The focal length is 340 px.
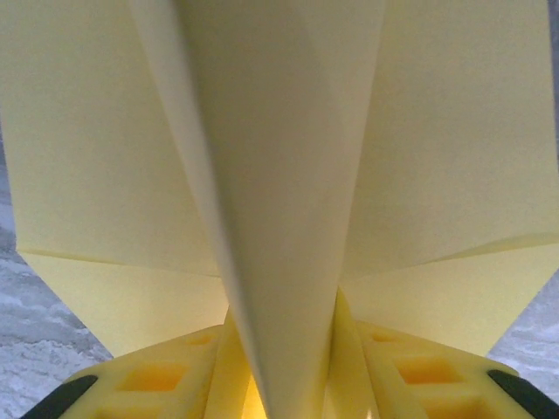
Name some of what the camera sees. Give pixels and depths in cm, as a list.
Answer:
- central keel [279,217]: 8.0 cm

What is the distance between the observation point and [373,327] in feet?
0.273

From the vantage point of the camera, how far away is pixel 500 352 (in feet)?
0.296

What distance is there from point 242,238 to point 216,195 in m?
0.012

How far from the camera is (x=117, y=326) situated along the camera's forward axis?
0.090 meters

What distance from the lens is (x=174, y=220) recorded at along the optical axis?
8.2 cm

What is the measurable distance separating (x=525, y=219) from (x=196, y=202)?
7.7 cm

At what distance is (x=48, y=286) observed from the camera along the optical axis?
0.290ft

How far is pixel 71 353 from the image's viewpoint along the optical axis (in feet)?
0.307

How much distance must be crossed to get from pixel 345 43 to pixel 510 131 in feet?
0.135

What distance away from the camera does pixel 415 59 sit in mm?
72

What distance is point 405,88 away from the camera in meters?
0.073

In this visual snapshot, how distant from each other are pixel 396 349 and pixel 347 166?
4.1 centimetres

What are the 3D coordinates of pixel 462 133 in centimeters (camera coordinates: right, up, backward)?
(3.9, 1.7, -7.5)

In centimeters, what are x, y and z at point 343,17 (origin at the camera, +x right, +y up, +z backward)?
(1.2, 4.0, -7.0)
